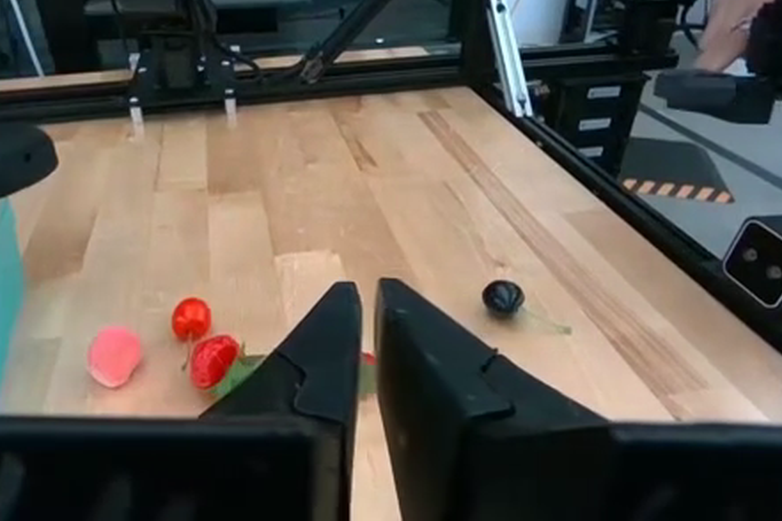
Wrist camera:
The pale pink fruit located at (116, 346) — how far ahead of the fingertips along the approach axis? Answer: Around 17.7 centimeters forward.
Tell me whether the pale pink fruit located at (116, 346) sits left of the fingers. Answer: yes
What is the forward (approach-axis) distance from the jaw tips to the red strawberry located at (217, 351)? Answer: The red strawberry located at (217, 351) is 16.5 centimeters ahead.
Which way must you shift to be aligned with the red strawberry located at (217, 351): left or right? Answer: Easy: left.
